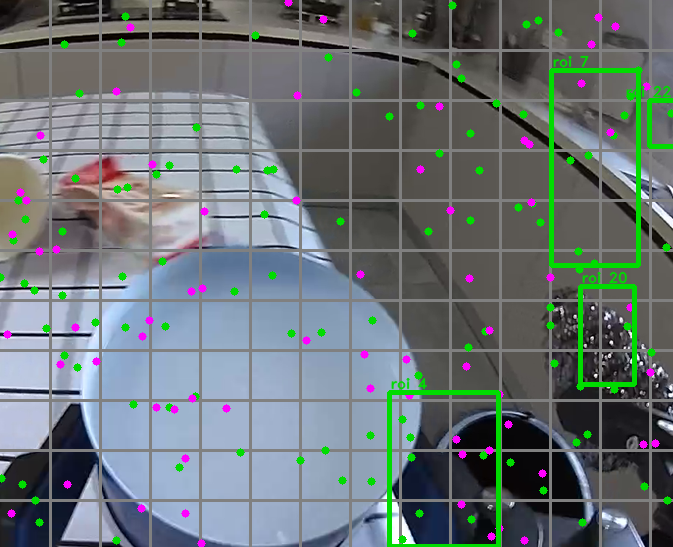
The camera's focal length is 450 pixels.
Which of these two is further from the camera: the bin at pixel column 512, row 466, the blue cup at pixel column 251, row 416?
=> The bin
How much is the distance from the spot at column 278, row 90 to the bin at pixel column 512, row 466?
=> 1510 millimetres
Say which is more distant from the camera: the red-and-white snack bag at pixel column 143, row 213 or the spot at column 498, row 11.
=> The spot at column 498, row 11
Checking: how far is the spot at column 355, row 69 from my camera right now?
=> 1636 millimetres
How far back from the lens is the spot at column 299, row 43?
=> 1515 millimetres
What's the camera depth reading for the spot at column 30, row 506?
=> 58 millimetres
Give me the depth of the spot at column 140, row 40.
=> 1283 millimetres
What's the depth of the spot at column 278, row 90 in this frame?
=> 1600 millimetres
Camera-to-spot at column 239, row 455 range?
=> 76 millimetres
